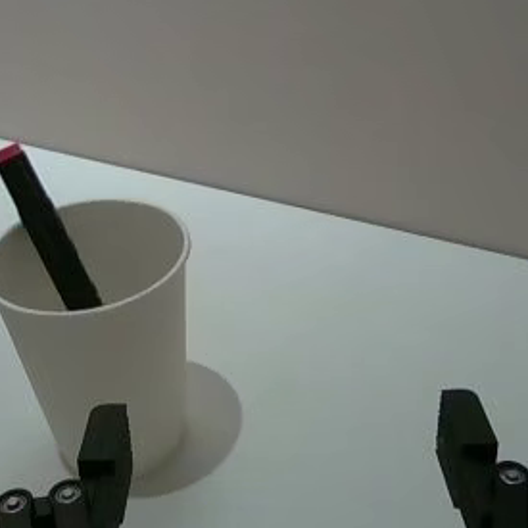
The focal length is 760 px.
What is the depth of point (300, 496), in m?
0.356
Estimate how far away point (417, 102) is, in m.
0.483
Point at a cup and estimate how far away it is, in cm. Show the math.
Location: (121, 350)
Opposite edges: (10, 335), (185, 339)
Apparent size = √((185 − 10)² + (339 − 335)²) = 175 px
True size ≈ 7.6 cm
Depth = focal length × true size / apparent size = 760 × 7.6 / 175 = 33.0 cm
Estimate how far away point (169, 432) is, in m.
0.364
